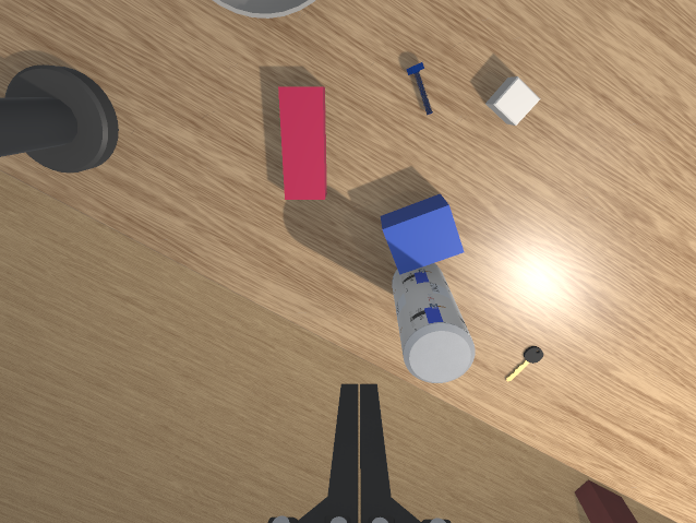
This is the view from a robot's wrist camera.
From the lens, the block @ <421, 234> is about 36.4 cm away.
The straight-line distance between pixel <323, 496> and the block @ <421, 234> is 154.1 cm.
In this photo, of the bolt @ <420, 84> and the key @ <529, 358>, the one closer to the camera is the bolt.
